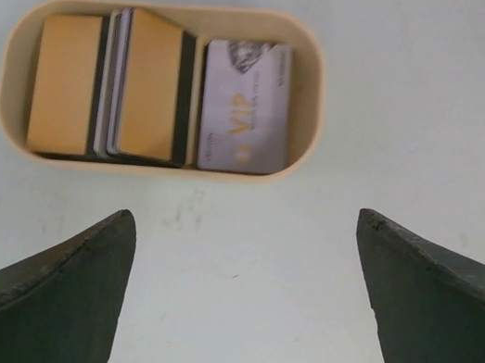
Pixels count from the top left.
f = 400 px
In the image, the sideways direction away from the tan tray at [313, 78] for the gripper is left.
camera-frame move from the grey VIP card at [244, 110] to the tan tray at [313, 78]: 4 centimeters to the right, 2 centimeters up and 2 centimeters back
